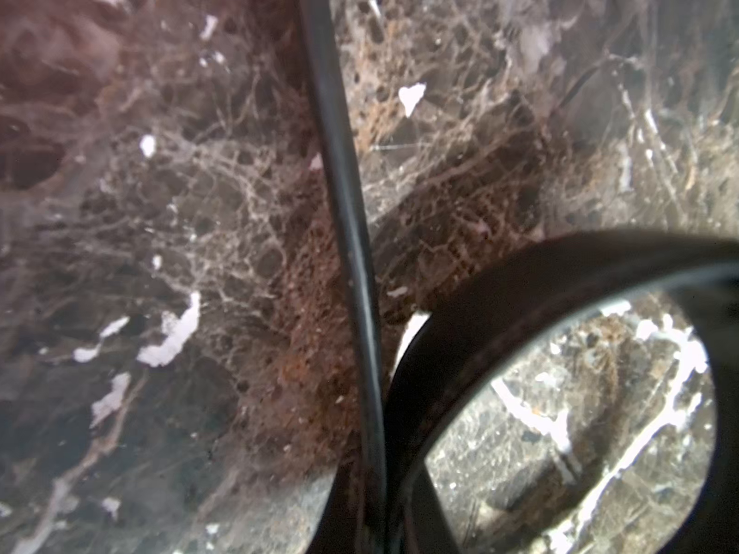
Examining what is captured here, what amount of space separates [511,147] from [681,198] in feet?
0.25

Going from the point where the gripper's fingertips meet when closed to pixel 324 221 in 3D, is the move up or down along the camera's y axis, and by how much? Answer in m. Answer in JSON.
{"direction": "up", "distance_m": 0.063}

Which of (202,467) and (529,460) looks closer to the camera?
(202,467)

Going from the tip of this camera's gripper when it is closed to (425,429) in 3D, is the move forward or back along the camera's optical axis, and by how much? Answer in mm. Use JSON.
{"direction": "back", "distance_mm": 26}

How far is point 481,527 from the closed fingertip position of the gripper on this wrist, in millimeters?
61

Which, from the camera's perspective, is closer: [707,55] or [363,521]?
[363,521]

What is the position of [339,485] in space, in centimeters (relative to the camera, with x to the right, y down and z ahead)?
(-0.7, 4.4, 7.2)

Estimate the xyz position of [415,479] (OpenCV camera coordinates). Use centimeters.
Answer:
(1.1, 4.4, 7.3)

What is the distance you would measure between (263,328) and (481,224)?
0.07 metres

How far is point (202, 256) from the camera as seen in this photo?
8.3 centimetres

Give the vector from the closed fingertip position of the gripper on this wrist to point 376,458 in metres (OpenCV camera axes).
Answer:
(-0.002, -0.009, -0.023)

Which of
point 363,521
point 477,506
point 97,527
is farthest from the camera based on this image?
point 477,506

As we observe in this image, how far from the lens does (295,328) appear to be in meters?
0.09

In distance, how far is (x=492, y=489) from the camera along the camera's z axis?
117 mm

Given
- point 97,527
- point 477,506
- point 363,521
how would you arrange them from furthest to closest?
1. point 477,506
2. point 97,527
3. point 363,521

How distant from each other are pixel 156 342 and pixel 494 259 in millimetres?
100

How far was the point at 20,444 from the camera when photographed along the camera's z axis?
83mm

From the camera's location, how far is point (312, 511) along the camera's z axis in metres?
0.10

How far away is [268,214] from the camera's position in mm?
84

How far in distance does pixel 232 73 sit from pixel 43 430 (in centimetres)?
9.7

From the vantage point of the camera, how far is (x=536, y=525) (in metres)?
0.12

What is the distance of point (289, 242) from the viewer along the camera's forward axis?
87 millimetres

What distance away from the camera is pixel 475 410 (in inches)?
4.28

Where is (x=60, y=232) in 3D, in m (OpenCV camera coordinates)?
(-0.073, -0.010, 0.076)

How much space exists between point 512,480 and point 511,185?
4.02 inches

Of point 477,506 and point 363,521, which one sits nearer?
point 363,521

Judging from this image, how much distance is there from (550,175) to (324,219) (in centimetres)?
7.4
